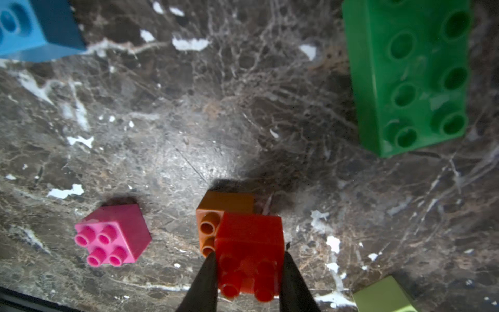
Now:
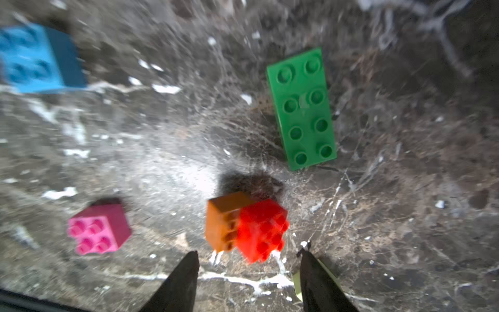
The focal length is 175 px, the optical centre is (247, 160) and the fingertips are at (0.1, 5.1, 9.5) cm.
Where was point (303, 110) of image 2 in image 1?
[423, 52]
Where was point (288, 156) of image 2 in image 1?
[383, 135]
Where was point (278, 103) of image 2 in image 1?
[378, 45]
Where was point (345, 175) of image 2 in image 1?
[450, 164]
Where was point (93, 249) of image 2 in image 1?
[107, 260]
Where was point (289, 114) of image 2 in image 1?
[397, 62]
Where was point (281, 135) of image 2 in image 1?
[366, 103]
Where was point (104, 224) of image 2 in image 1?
[117, 231]
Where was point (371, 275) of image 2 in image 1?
[464, 298]
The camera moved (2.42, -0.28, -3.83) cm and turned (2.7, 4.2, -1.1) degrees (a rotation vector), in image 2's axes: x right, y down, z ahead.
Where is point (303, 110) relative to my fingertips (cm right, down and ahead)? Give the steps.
Match in image 1: (423, 52)
Lens distortion: small
With the camera's turn undone = (423, 52) rotated by (-2.7, -4.2, 1.1) degrees = (397, 73)
Disparity in x = 397 - 303 = 94 px
Pixels from centre = 397 - 247 = 150 px
Depth = (focal length * move right - pixels from centre * move ahead) / disparity = (175 * 2.42 - 150 * (-3.83)) / 94 = (423.5 - (-574.5)) / 94 = 998 / 94 = 10.6 cm
Right of the camera: about 3.4 cm
Down from the camera: about -2.8 cm
Offset = (right, down, depth) - fingertips = (3.4, -2.8, 10.6) - (0.1, 5.1, 9.5) = (3.3, -7.9, 1.1) cm
Would the fingertips close on that exact spot? no
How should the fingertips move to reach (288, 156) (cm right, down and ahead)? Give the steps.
Match in image 1: (383, 135)
Lens distortion: small
With the camera's turn undone = (383, 135) rotated by (-2.7, -4.2, 1.1) degrees = (363, 147)
Disparity in x = 363 - 288 = 75 px
Pixels from centre = 363 - 247 = 116 px
Depth = (focal length * move right - pixels from centre * move ahead) / disparity = (175 * 2.42 - 116 * (-3.83)) / 75 = (423.5 - (-444.28)) / 75 = 867.78 / 75 = 11.6 cm
Right of the camera = (x - centre x) * depth / focal length = (288 - 247) * 11.6 / 175 = 2.7 cm
Down from the camera = (y - centre y) * depth / focal length = (156 - 160) * 11.6 / 175 = -0.3 cm
Offset = (right, down, depth) - fingertips = (2.7, -0.3, 11.6) - (0.1, 5.1, 9.5) = (2.6, -5.4, 2.1) cm
Would the fingertips close on that exact spot? no
